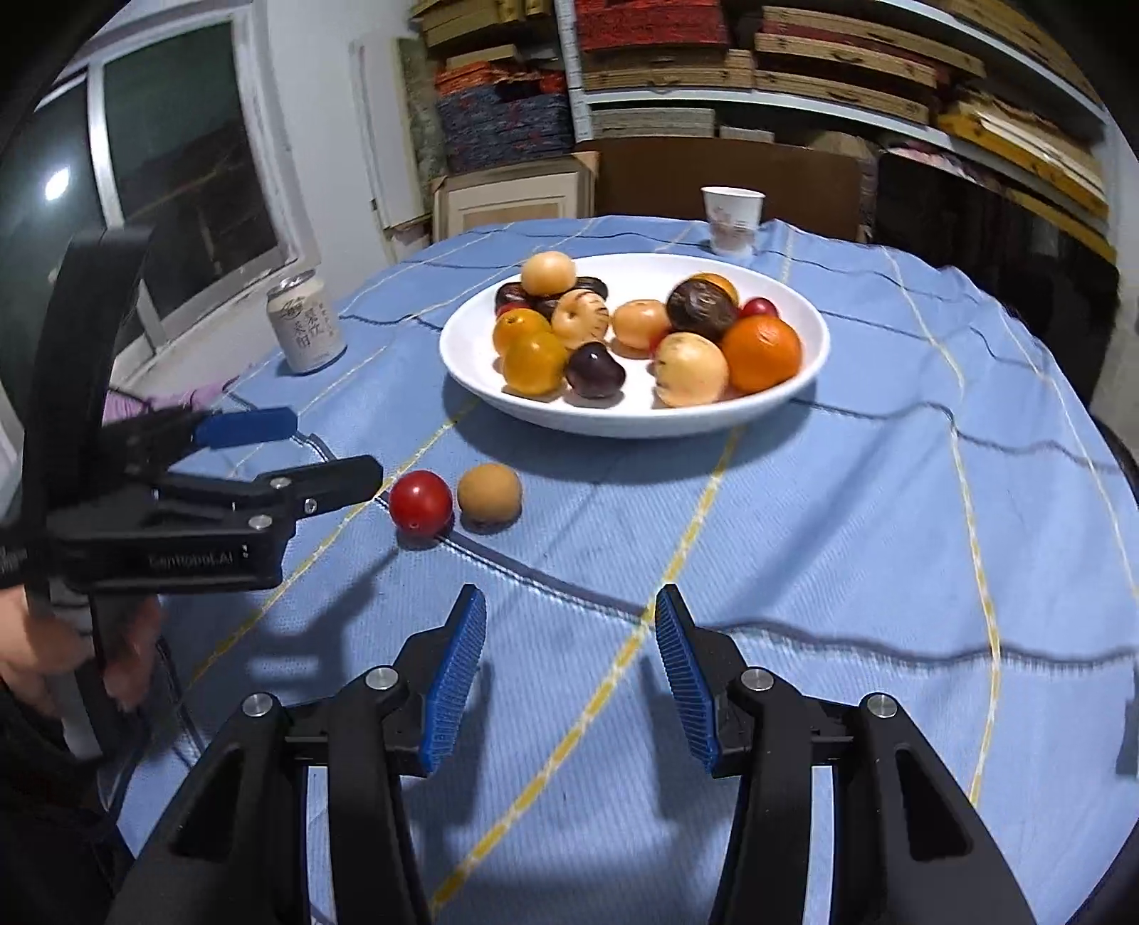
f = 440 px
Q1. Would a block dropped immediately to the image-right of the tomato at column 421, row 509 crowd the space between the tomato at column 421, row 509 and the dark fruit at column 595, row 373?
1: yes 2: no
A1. 1

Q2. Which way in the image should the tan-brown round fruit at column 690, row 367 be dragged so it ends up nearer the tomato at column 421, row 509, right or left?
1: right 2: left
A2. 2

